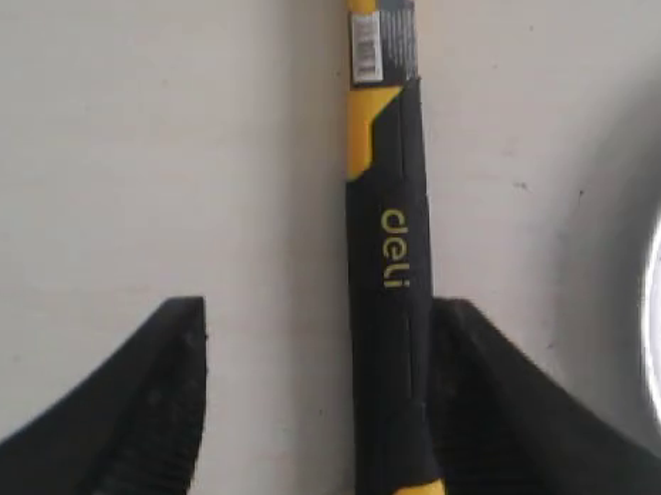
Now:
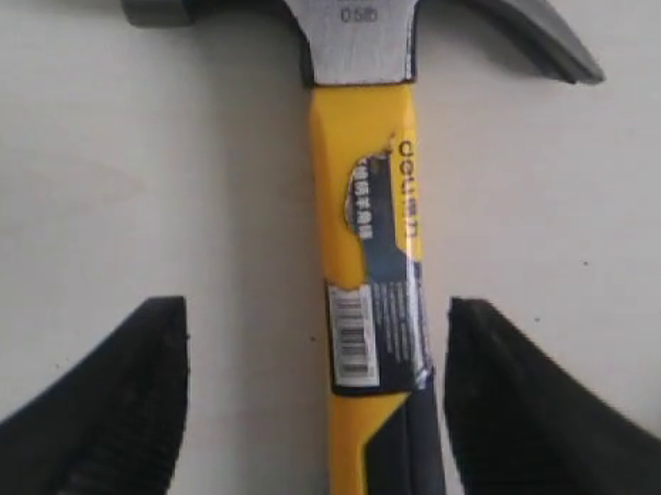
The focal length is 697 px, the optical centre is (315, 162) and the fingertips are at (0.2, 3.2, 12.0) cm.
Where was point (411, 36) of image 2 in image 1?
out of view
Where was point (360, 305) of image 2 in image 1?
[372, 26]
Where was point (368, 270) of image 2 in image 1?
[378, 3]
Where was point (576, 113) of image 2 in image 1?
out of view
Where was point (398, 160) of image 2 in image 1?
out of view
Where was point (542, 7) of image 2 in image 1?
out of view
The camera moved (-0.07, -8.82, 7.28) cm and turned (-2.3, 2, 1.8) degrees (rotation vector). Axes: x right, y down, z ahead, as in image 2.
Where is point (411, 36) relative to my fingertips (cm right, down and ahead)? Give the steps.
In image 1: out of view, so can't triangulate
Depth by eye ≈ 15.5 cm
Right of the camera = (x − centre x) × depth ÷ focal length = (411 − 315) × 15.5 ÷ 697 = 2.1 cm
Down from the camera = (y − centre y) × depth ÷ focal length = (36 − 162) × 15.5 ÷ 697 = -2.8 cm
From the fingertips = (right, down, depth) − fingertips = (2.1, -2.8, 15.5) − (0.2, 3.2, 12.0) = (1.9, -6.0, 3.5) cm
Is that point where the fingertips would close? no
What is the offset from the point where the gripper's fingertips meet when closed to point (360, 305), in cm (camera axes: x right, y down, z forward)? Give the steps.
In image 1: (372, 26)
Lens distortion: small
With the camera's turn undone = (372, 26) rotated by (2.3, -2, -1.8) degrees = (343, -4)
Disparity in y = -4 − 305 = -309 px
Pixels from centre = -4 − 162 = -166 px
Depth = (focal length × move down − pixels from centre × move ahead) ÷ disparity = (697 × (-8.82) − (-166) × 7.28) ÷ (-309) = (-6147.54 − (-1208.48)) ÷ (-309) = -4939.06 ÷ (-309) = 16.0 cm
Right of the camera = (x − centre x) × depth ÷ focal length = (360 − 315) × 16.0 ÷ 697 = 1.0 cm
Down from the camera = (y − centre y) × depth ÷ focal length = (305 − 162) × 16.0 ÷ 697 = 3.3 cm
From the fingertips = (right, down, depth) − fingertips = (1.0, 3.3, 16.0) − (0.2, 3.2, 12.0) = (0.8, 0.1, 4.0) cm
Is that point where the fingertips would close? no
